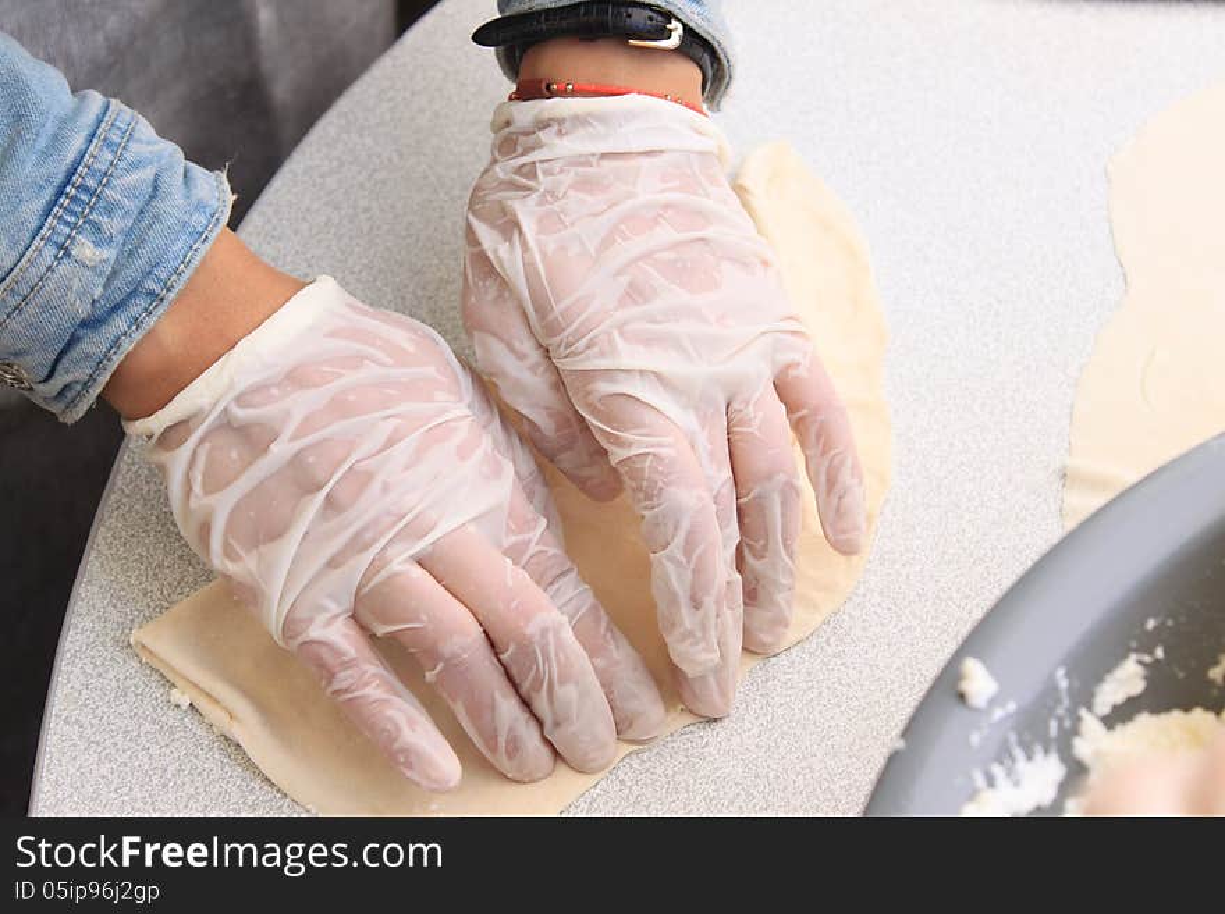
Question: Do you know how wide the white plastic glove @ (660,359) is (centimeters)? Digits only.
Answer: 8.3

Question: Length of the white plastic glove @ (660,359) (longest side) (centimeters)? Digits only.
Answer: 17.2

